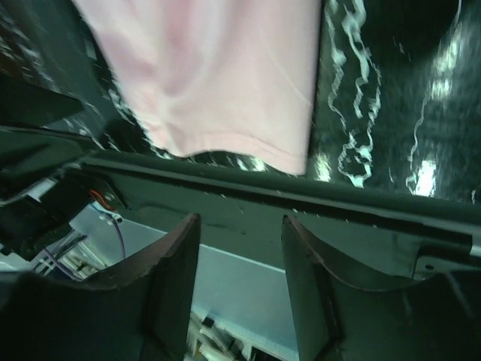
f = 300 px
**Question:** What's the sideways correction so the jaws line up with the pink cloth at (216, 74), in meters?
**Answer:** left 0.017 m

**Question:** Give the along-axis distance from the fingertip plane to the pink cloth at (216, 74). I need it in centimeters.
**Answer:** around 11.2 cm

